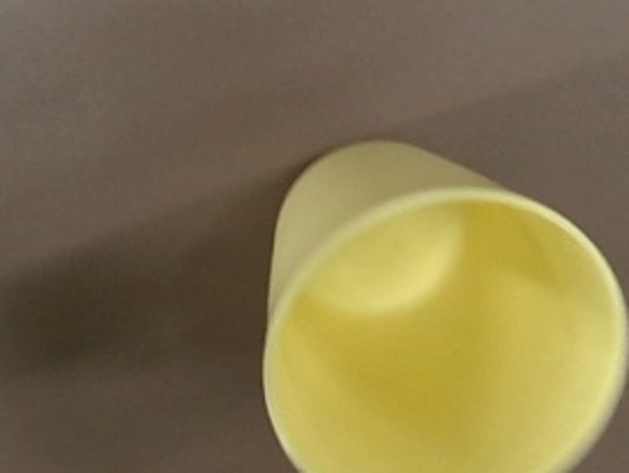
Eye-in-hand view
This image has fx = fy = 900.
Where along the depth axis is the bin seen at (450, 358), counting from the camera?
24.6 cm.
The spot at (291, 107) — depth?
24.5 cm.
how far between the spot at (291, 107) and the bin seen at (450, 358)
8.1 cm.
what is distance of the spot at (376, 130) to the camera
25.1 cm.
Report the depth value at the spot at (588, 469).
30.6 cm.
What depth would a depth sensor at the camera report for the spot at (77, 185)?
24.5 cm.
